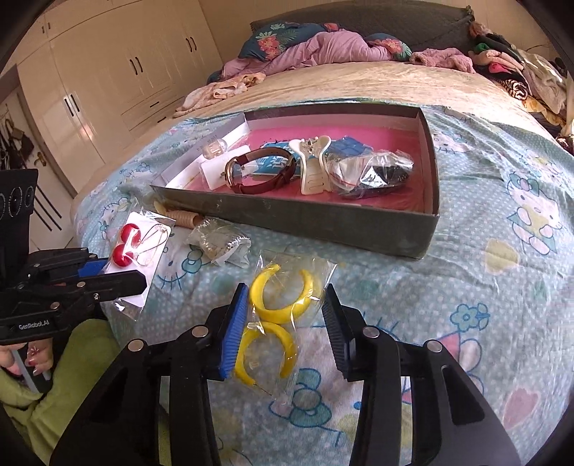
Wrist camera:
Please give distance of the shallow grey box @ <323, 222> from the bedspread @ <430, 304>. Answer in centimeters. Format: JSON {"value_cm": 9.1}
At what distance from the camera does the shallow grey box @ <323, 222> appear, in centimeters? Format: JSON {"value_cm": 14.7}
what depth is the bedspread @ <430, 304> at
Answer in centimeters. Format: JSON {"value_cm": 10.9}
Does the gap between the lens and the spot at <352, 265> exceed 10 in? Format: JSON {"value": false}
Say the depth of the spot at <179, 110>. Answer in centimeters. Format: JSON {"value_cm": 102.0}
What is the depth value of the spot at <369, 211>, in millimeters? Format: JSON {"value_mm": 120}
